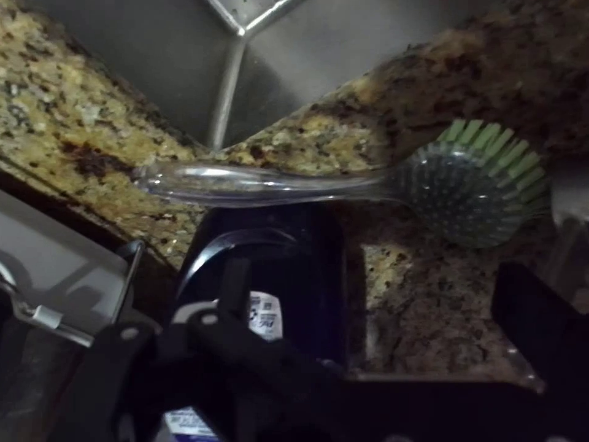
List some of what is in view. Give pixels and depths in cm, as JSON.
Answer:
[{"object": "brush", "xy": [340, 186], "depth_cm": 23.8}]

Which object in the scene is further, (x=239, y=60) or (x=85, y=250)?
(x=239, y=60)

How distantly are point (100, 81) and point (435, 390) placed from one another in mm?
214

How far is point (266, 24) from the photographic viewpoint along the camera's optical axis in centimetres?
34.7

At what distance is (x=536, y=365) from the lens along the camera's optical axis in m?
0.14

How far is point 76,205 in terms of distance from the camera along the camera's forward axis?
0.30 m

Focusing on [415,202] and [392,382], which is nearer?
[392,382]

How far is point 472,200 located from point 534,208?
3.0 cm

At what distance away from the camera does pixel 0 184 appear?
29.0 centimetres

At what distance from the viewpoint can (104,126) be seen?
24.8 centimetres

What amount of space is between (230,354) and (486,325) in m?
0.20

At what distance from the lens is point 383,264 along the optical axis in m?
0.31

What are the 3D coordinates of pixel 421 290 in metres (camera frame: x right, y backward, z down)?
(0.080, -0.283, 0.044)

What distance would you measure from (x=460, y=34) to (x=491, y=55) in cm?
1.7

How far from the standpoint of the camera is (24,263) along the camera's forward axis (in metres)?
0.25

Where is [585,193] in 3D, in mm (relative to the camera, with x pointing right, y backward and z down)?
(117, -183, -11)

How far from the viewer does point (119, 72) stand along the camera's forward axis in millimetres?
240

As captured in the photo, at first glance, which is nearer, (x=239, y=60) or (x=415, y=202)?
(x=415, y=202)
